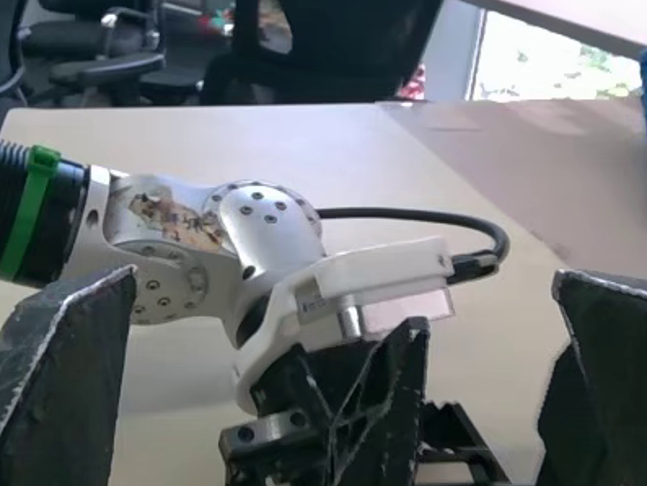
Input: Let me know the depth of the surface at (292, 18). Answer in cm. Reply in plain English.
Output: In this image, the depth of the surface at (292, 18) is roughly 135.4 centimeters.
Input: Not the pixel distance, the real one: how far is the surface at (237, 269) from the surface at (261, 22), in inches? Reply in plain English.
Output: A straight line from the surface at (237, 269) to the surface at (261, 22) would be 48.2 inches long.
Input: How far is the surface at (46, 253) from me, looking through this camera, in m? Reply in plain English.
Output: The camera sees the surface at (46, 253) at a depth of 0.244 meters.
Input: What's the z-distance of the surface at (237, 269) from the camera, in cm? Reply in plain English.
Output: From the lens, the surface at (237, 269) is about 26.8 centimeters away.
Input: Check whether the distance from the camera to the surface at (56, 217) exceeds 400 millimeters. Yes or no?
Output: No.
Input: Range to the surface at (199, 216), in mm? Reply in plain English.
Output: In camera coordinates, the surface at (199, 216) has a depth of 273 millimeters.
